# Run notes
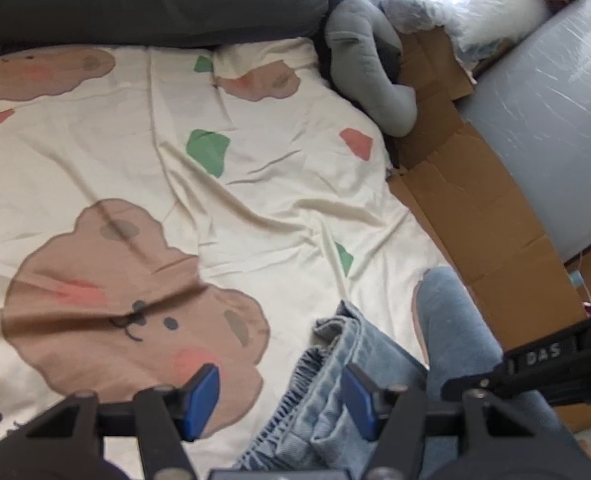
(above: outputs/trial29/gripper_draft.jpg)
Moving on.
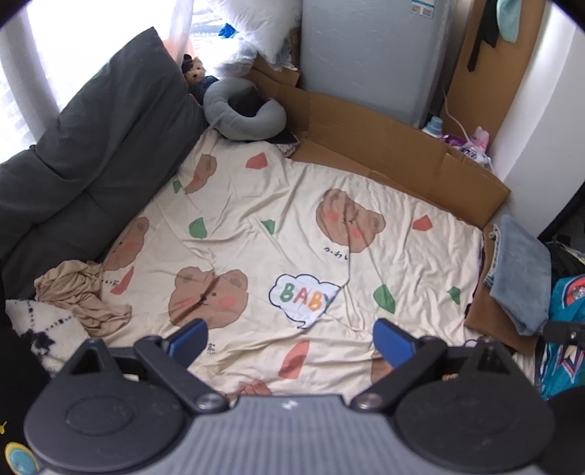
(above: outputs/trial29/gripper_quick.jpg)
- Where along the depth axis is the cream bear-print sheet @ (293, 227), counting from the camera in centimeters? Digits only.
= 69.3
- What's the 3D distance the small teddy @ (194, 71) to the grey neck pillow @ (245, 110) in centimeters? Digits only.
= 21.7
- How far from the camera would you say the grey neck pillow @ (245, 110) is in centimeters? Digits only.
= 77.6
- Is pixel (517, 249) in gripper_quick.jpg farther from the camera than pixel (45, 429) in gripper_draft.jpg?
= yes
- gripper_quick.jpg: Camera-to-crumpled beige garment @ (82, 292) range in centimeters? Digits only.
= 49.1
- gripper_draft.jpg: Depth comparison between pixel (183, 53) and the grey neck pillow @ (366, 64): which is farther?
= grey neck pillow @ (366, 64)
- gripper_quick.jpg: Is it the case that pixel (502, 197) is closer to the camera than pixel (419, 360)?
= no
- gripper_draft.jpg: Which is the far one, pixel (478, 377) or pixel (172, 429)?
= pixel (478, 377)
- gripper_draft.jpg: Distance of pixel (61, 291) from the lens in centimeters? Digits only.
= 20.3
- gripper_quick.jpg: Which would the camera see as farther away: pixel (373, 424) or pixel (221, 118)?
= pixel (221, 118)
